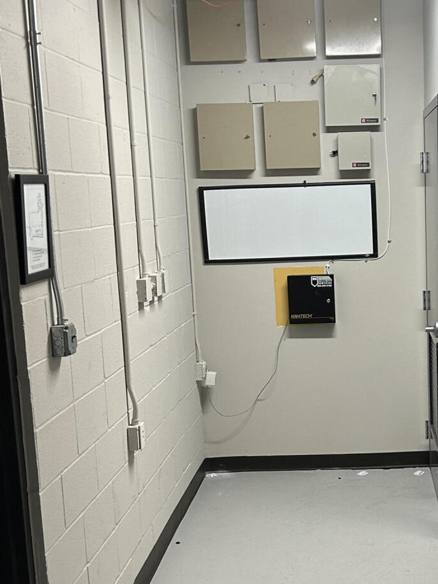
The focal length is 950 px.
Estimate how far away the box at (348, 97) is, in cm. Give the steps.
Edges: (352, 63), (352, 129)
Actual size ≈ 39.4 cm
Size in the image = 129 - 63 = 66 px
Distance = focal length * actual size / size in the image = 950 * 39.4 / 66 = 567.1 cm
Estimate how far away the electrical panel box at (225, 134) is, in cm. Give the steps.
Edges: (225, 103), (225, 174)
Actual size ≈ 42.6 cm
Size in the image = 174 - 103 = 71 px
Distance = focal length * actual size / size in the image = 950 * 42.6 / 71 = 570.0 cm
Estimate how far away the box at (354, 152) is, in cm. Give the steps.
Edges: (354, 132), (354, 172)
Actual size ≈ 24.1 cm
Size in the image = 172 - 132 = 40 px
Distance = focal length * actual size / size in the image = 950 * 24.1 / 40 = 572.4 cm
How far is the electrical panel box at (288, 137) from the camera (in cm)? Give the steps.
Edges: (291, 101), (291, 172)
Actual size ≈ 42.7 cm
Size in the image = 172 - 101 = 71 px
Distance = focal length * actual size / size in the image = 950 * 42.7 / 71 = 571.3 cm
